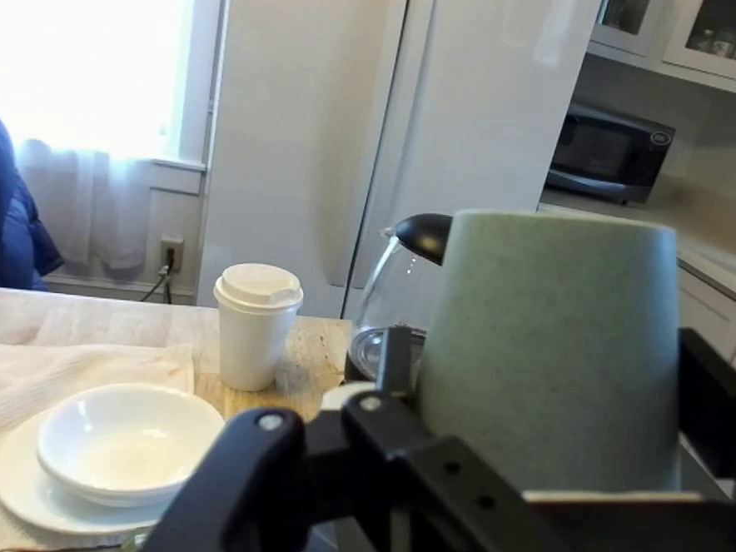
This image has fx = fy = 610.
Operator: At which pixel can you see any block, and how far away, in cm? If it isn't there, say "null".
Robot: null
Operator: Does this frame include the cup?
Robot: yes
